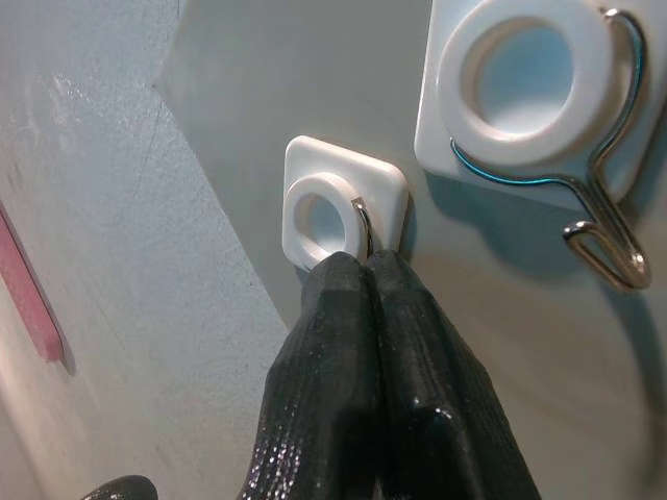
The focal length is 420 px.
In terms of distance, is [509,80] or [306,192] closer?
[509,80]

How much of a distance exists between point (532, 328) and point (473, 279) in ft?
0.06

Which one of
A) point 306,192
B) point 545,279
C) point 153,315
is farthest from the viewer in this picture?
point 153,315

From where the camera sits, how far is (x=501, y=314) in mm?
100

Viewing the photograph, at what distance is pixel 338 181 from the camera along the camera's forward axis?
11.2 cm

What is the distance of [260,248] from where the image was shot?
0.17 m

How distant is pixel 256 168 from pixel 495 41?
9.6 centimetres

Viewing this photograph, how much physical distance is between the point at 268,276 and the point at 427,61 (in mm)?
106

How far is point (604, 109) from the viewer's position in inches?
2.56

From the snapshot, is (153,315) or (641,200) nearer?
(641,200)

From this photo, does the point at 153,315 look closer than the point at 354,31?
No

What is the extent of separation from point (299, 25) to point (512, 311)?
0.10 metres

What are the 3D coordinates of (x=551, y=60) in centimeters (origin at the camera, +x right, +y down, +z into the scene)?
(3.6, -3.0, 6.9)

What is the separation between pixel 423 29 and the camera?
93 mm

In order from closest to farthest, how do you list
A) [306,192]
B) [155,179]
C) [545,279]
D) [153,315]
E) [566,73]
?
[566,73] < [545,279] < [306,192] < [155,179] < [153,315]

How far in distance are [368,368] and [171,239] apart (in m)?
0.18

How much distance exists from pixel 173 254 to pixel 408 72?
0.554 feet

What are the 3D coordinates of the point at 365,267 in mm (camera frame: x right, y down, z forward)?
(7, 5, 97)

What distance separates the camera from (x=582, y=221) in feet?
0.26

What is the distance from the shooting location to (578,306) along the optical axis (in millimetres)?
86

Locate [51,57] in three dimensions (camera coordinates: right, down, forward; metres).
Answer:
(-0.174, -0.115, 0.262)

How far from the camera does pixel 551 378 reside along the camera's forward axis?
0.314 ft

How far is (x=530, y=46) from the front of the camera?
0.232 ft
